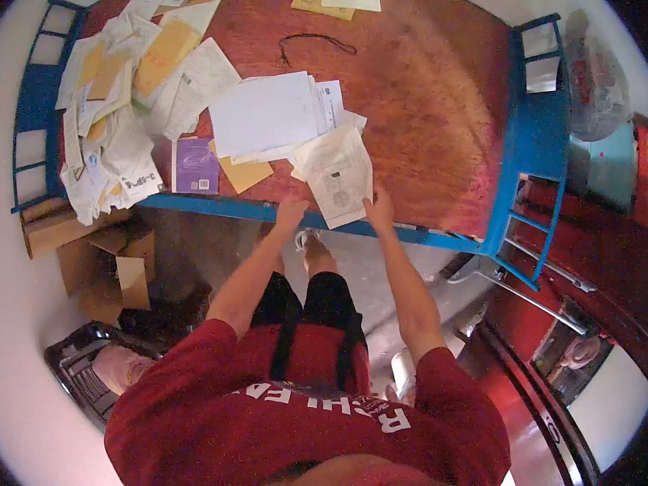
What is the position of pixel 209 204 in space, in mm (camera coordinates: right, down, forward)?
(-350, -117, 696)

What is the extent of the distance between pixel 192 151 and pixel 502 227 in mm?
1042

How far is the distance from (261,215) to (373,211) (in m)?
0.340

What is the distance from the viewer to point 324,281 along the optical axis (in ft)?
2.208

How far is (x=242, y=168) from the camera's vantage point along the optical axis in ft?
2.146

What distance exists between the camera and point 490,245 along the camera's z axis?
758 millimetres

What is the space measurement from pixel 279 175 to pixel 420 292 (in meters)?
0.482

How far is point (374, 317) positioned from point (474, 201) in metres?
0.752

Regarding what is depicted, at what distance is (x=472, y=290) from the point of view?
119.1 cm

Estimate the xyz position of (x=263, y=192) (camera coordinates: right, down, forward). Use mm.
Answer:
(-172, -145, 689)

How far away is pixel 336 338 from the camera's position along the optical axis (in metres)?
0.530

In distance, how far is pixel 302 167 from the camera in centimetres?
66.5

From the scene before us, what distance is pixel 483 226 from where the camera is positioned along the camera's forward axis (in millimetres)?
725

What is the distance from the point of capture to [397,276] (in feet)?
1.539

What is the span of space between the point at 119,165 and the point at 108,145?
0.082 meters

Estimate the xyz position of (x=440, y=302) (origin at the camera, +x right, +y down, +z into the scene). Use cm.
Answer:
(71.6, 36.5, 137.2)

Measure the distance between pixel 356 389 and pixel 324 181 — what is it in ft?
1.756

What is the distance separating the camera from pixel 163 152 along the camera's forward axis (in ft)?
1.962
